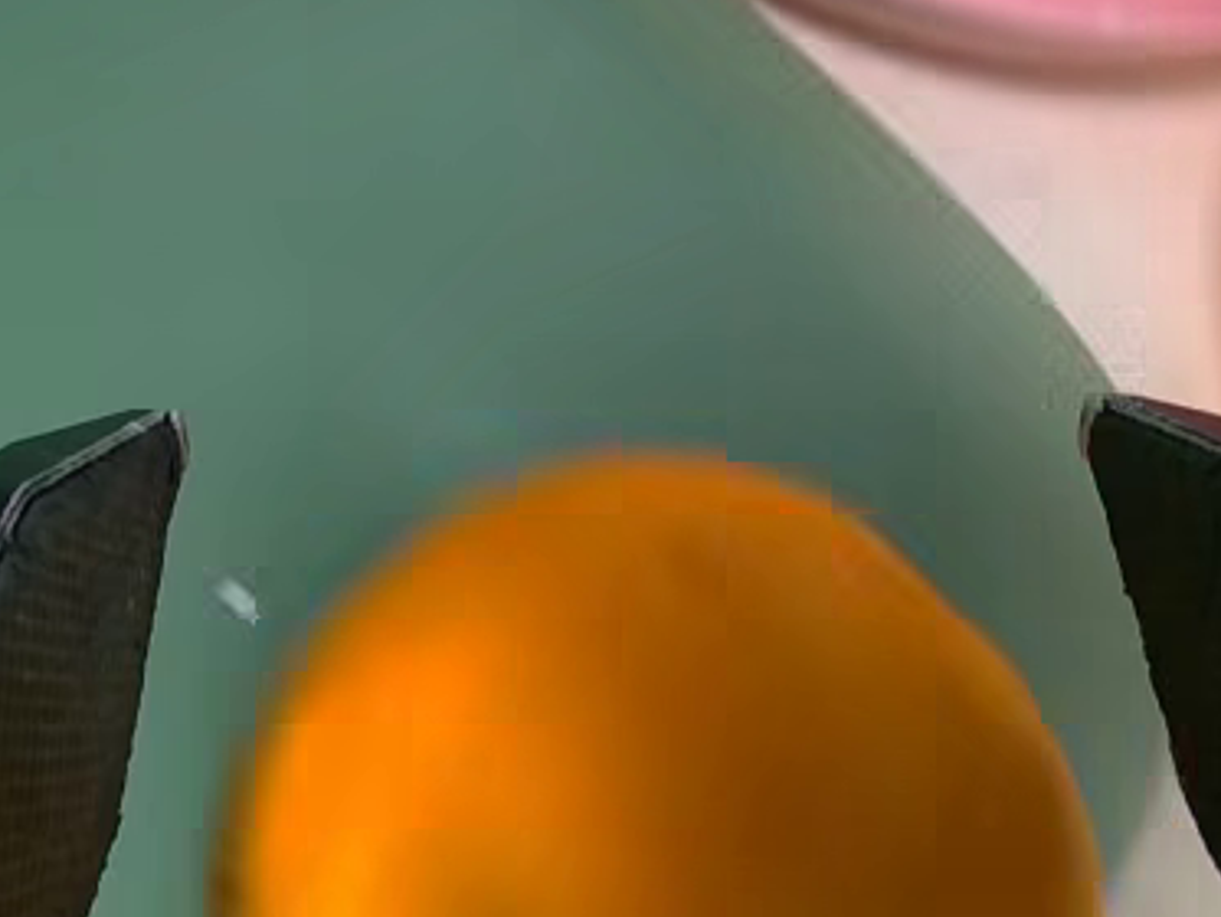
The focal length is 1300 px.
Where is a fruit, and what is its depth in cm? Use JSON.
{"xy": [486, 846], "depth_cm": 9.2}
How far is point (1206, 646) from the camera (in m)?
0.09
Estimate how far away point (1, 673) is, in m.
0.07
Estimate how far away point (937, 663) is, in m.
0.10
